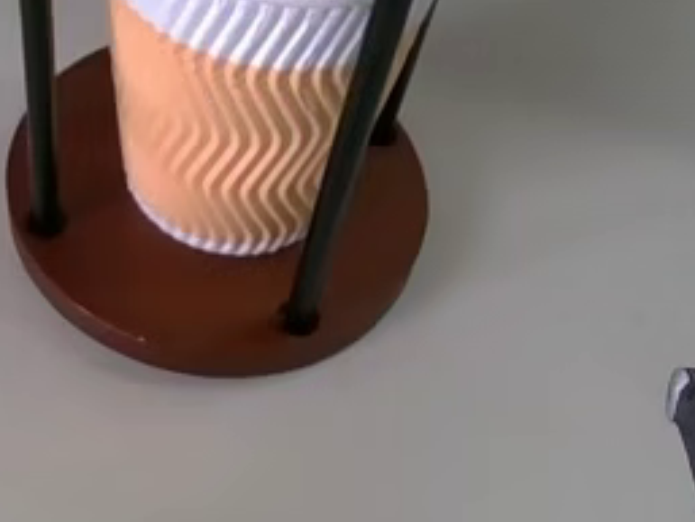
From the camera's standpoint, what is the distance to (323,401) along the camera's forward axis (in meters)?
0.239

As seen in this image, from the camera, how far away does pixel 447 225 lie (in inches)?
10.76

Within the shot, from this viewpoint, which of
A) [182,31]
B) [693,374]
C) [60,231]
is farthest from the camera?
[60,231]

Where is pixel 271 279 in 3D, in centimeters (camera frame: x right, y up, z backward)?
(-1.7, -0.4, -24.4)

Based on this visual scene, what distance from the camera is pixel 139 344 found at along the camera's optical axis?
22.9cm

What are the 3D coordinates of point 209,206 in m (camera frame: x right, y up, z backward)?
(-0.030, 0.012, -0.228)

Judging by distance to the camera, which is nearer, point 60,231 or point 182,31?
point 182,31

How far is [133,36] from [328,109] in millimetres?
39

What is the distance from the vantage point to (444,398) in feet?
0.804

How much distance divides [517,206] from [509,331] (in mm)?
38

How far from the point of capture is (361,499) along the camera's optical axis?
0.744 feet

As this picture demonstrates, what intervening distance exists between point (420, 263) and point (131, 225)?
2.79 inches

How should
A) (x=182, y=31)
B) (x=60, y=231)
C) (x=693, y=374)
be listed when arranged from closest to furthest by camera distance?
(x=693, y=374) → (x=182, y=31) → (x=60, y=231)

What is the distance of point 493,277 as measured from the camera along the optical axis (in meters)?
0.267

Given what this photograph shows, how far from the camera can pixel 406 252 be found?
0.257 meters

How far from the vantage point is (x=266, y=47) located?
0.187 m

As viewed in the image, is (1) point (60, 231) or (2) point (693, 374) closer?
(2) point (693, 374)

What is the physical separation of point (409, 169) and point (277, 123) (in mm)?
72

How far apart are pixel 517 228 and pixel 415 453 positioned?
0.231 feet

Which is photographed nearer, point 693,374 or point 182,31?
point 693,374

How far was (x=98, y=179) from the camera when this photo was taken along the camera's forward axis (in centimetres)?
25.0

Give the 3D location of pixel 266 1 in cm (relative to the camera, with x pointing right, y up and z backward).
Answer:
(-1.4, 4.2, -17.7)

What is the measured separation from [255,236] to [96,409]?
0.172ft
